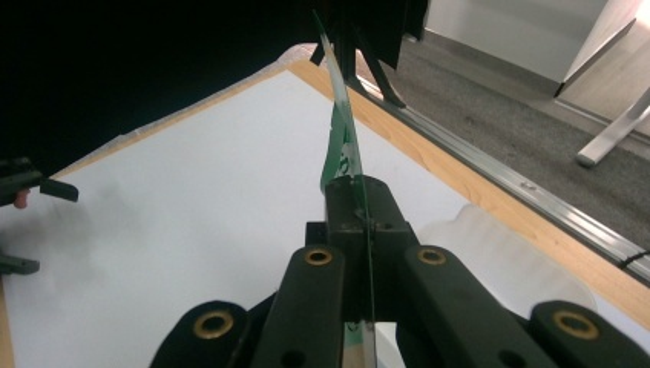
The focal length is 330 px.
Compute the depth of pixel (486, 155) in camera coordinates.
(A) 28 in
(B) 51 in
(B)
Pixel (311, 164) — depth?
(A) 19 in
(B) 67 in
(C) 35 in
(A)
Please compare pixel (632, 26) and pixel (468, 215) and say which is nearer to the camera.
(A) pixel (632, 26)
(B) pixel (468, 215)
(B)
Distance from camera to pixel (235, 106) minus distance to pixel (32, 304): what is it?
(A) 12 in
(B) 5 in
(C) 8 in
(C)
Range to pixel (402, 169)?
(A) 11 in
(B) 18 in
(B)
